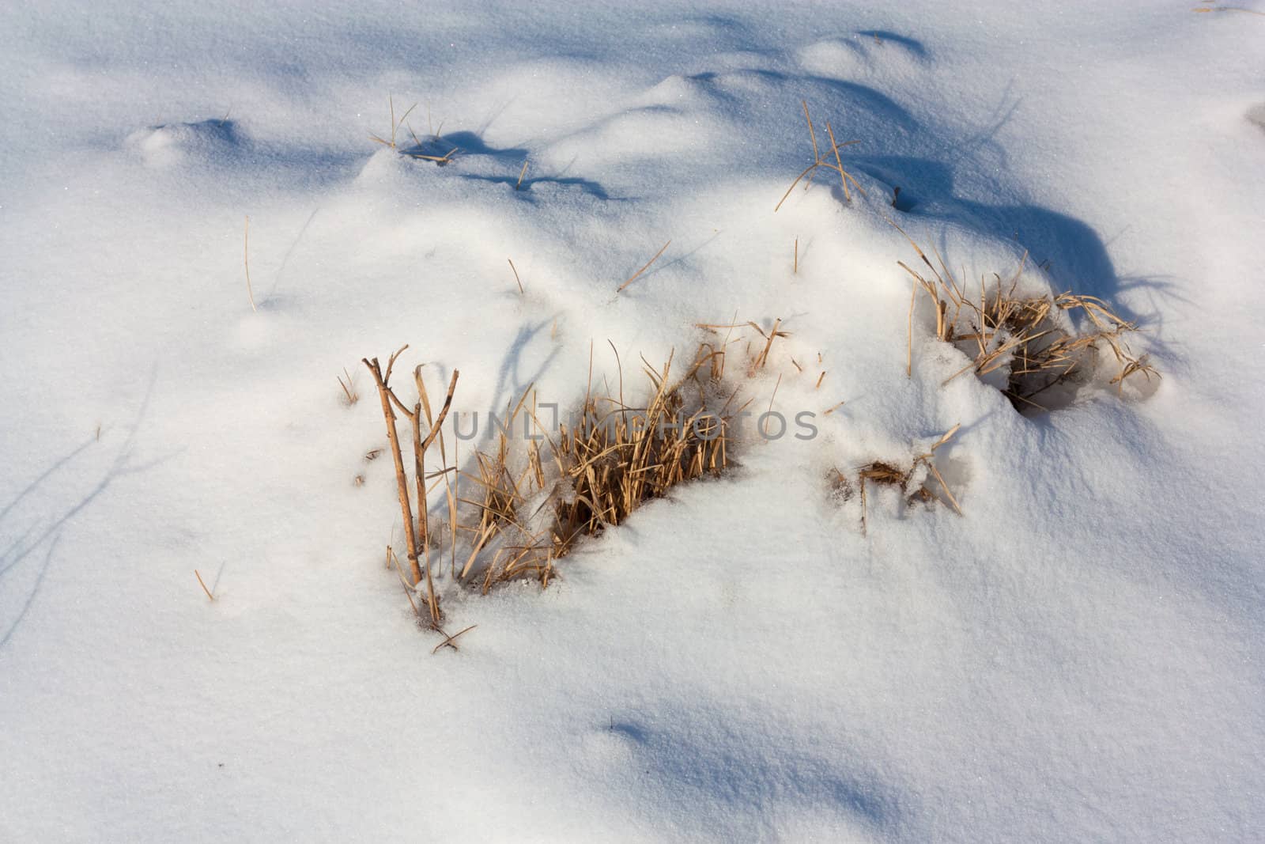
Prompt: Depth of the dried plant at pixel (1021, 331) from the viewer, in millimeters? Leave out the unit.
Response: 1132

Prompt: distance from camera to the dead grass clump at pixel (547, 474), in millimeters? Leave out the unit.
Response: 1081

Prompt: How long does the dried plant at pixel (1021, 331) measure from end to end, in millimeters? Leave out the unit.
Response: 299

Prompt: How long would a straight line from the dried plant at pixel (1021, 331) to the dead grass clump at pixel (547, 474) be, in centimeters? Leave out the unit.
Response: 56.0

